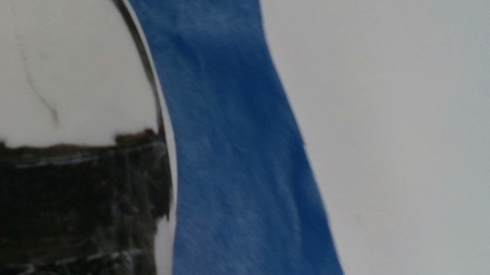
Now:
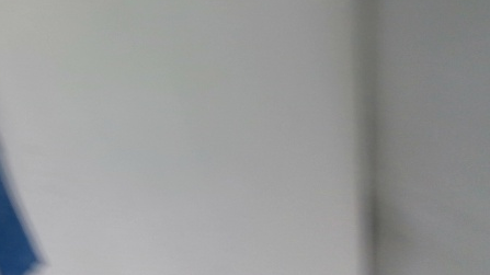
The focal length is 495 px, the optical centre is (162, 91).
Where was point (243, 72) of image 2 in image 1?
out of view
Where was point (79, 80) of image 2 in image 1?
[439, 190]
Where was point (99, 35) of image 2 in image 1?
[479, 131]
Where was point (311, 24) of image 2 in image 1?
out of view
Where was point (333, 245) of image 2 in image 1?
out of view
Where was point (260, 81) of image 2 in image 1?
out of view
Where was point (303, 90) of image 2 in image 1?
out of view
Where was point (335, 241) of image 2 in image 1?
out of view
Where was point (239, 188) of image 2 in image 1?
out of view
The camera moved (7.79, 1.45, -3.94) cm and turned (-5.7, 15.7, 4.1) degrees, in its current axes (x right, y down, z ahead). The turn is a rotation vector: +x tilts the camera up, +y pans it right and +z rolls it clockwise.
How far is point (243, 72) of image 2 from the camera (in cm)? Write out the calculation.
Same point in image 1: out of view, so can't triangulate
Depth by eye ≈ 24.3 cm
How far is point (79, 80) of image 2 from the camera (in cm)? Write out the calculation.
Same point in image 1: (439, 190)
Lens distortion: small
With the camera's turn undone = (439, 190) rotated by (5.7, -15.7, -4.1) degrees = (283, 119)
Disparity in x = 283 - 79 = 204 px
Pixels from centre = 283 - 162 = 121 px
Depth = (focal length · move right - pixels from centre · move ahead) / disparity = (495 · 7.79 - 121 · (-3.94)) / 204 = (3856.05 - (-476.74)) / 204 = 4332.79 / 204 = 21.2 cm
